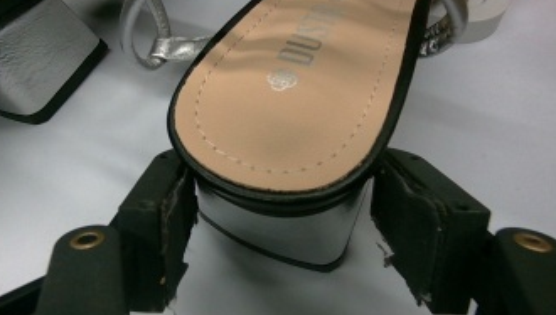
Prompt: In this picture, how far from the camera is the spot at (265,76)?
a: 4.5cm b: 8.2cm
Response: b

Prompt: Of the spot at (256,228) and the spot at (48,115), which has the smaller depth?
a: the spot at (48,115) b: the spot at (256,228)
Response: b

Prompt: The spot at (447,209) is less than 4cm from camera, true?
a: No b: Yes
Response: a

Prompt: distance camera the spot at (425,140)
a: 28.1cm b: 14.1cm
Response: b

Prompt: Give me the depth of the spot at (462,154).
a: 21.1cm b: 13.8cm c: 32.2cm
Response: b

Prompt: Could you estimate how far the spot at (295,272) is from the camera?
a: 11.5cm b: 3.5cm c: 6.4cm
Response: a

